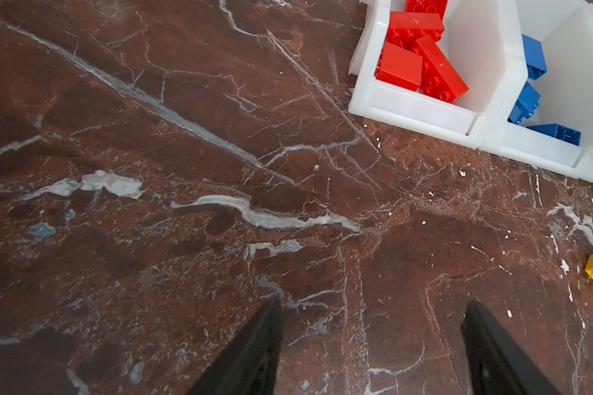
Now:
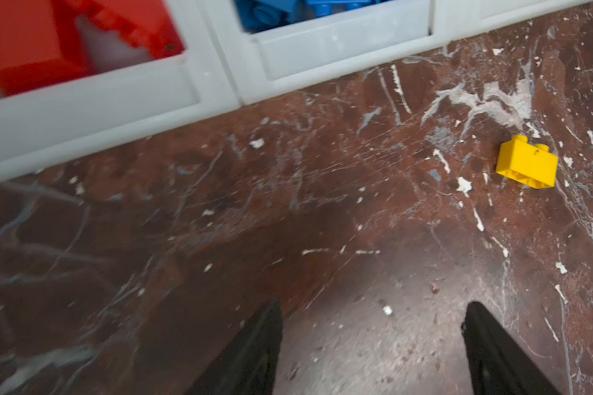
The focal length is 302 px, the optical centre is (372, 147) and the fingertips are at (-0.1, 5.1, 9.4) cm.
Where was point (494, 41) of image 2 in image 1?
out of view
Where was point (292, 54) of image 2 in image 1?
[516, 139]
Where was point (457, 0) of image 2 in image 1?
out of view
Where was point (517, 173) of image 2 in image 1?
out of view
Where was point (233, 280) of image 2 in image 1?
[433, 238]
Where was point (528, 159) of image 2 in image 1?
out of view
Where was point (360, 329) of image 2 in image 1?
[492, 314]
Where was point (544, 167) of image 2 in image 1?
out of view
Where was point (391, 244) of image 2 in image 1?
[518, 274]
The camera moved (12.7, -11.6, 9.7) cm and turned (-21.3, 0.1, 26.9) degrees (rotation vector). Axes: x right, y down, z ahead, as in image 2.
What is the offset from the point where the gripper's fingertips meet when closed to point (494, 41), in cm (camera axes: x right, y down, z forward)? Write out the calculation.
In image 1: out of view, so can't triangulate
Estimated depth ≈ 21.6 cm
Right of the camera ≈ 8.7 cm
Down from the camera ≈ -7.1 cm
Offset = (right, down, depth) - fingertips = (8.7, -7.1, 21.6) - (-0.1, 5.1, 9.4) = (8.8, -12.2, 12.2) cm
Between the fingers? no
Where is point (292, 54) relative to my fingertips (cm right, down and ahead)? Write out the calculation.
In image 1: (516, 139)
Lens distortion: small
With the camera's turn undone = (516, 139) rotated by (21.3, -0.1, -26.9) degrees = (484, -52)
Parallax in x = 484 - 292 = 192 px
Pixels from centre = 484 - 372 = 112 px
Depth = (focal length · move right - pixels from centre · move ahead) / parallax = (302 · 12.7 - 112 · 9.7) / 192 = (3835.4 - 1086.4) / 192 = 2749 / 192 = 14.3 cm
Right of the camera ≈ -3.8 cm
Down from the camera ≈ -4.1 cm
Offset = (right, down, depth) - fingertips = (-3.8, -4.1, 14.3) - (-0.1, 5.1, 9.4) = (-3.7, -9.2, 4.9) cm
Between the fingers? no
